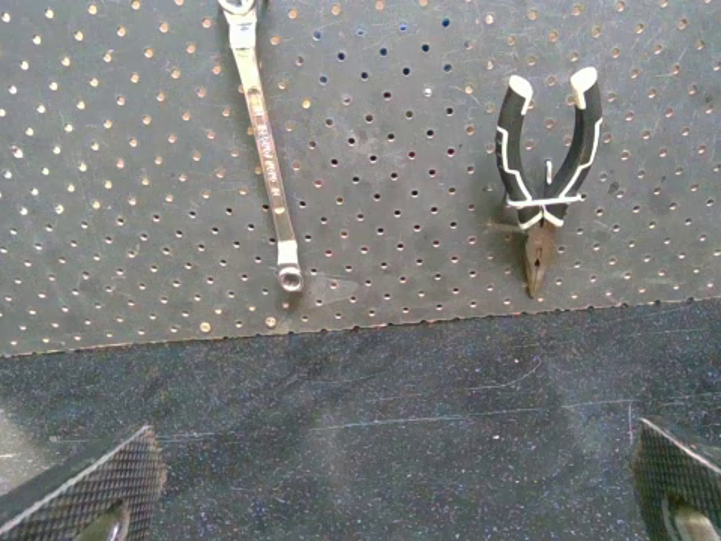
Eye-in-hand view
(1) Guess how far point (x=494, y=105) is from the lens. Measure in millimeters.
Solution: 308 mm
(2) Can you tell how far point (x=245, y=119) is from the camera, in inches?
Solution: 12.5 in
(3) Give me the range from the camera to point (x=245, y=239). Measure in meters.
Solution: 0.355 m
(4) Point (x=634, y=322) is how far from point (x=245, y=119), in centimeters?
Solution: 30.9 cm
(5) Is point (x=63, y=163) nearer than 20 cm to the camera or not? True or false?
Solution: false
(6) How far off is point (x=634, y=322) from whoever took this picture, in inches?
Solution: 13.7 in
